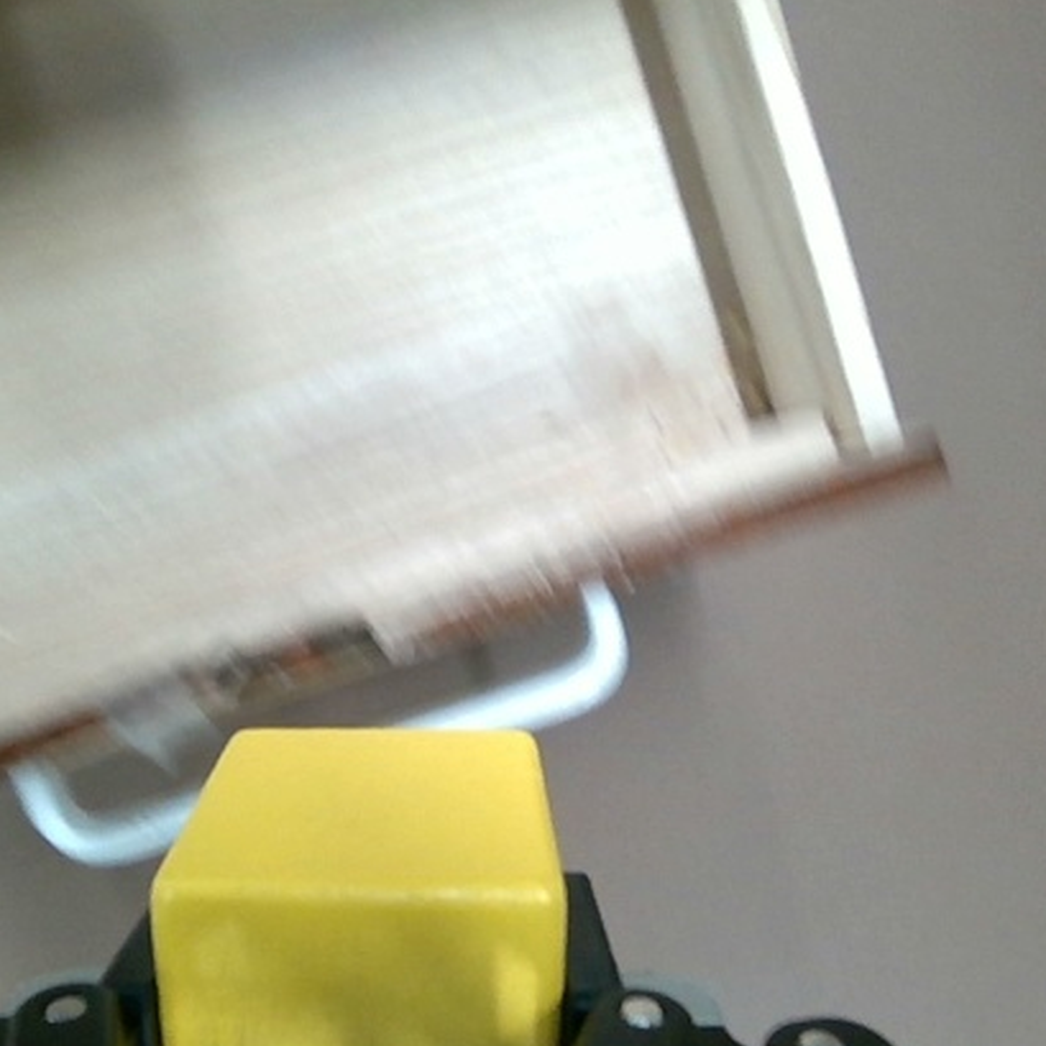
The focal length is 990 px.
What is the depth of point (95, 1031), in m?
0.113
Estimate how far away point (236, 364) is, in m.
0.285
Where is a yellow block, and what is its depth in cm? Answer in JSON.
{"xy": [356, 906], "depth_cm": 11.5}
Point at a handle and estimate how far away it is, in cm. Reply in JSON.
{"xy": [118, 837], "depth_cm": 26.1}
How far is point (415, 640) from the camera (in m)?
0.234
